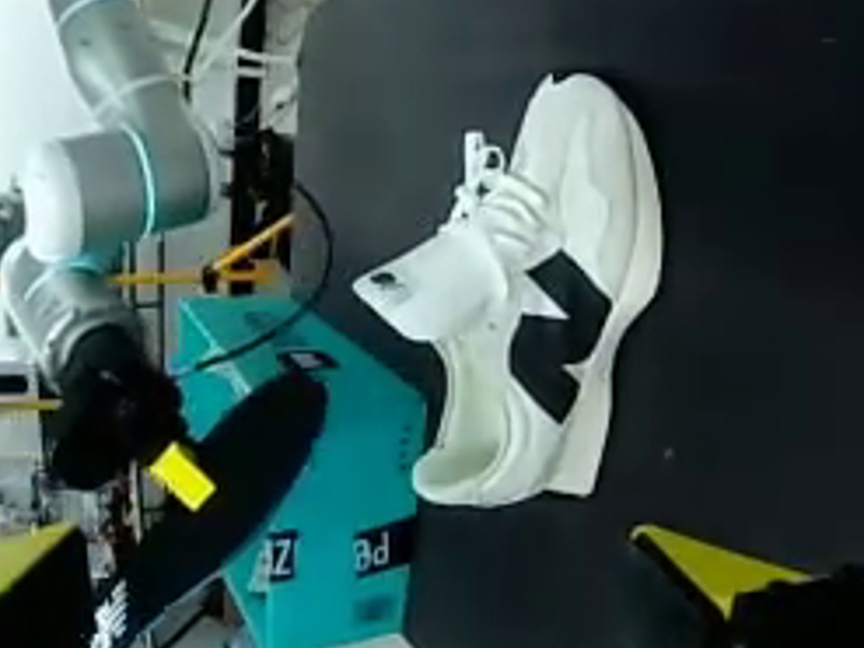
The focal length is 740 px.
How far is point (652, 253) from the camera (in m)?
0.421
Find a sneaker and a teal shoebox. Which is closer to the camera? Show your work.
Sneaker: pixel (529, 288), depth ≈ 43.0 cm
Teal shoebox: pixel (320, 579), depth ≈ 67.9 cm
Comparison: 43.0 < 67.9
Closer to the camera: sneaker
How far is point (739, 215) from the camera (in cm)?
37.1
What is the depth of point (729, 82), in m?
0.370
